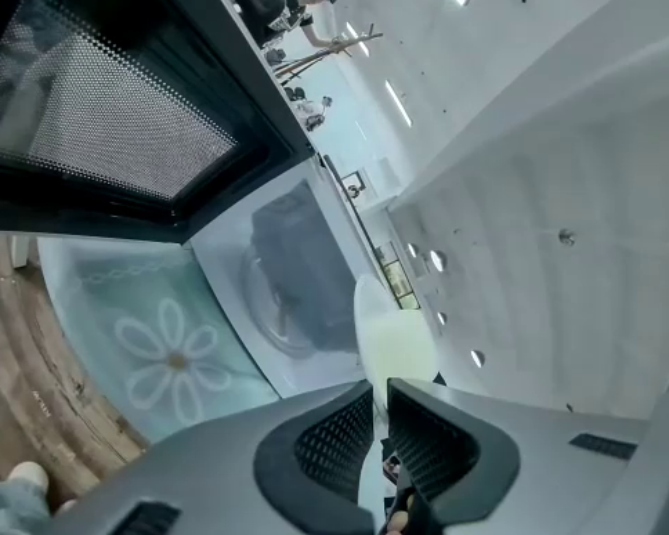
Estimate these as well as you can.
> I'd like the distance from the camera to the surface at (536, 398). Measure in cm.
311.1 cm
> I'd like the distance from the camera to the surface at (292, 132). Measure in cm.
18.9 cm
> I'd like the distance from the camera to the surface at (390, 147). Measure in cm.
468.1 cm
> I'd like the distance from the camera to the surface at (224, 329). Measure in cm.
31.9 cm
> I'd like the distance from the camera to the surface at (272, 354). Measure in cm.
32.9 cm
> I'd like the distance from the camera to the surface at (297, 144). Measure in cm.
21.0 cm
